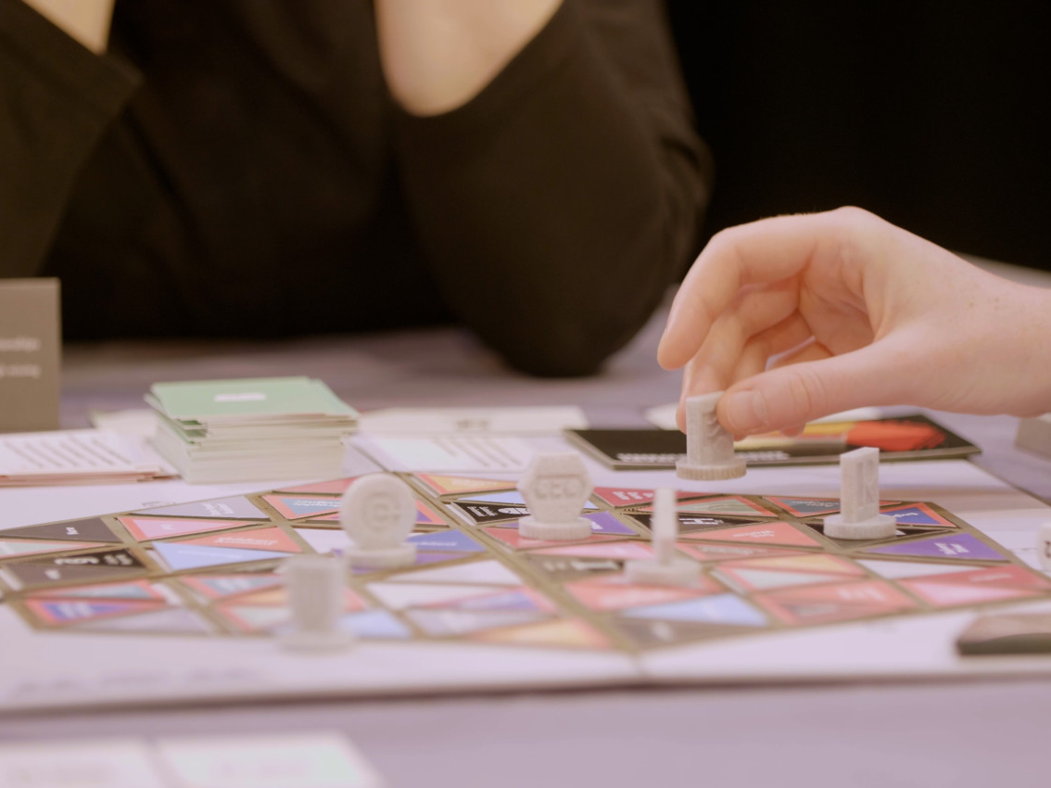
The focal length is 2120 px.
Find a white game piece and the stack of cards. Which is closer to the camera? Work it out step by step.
White game piece: at (315, 602), depth ≈ 69.1 cm
Stack of cards: at (60, 459), depth ≈ 93.9 cm
Compare the depths: 69.1 < 93.9
Closer: white game piece
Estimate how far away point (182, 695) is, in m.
0.656
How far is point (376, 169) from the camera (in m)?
1.341
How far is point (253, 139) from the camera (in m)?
1.312
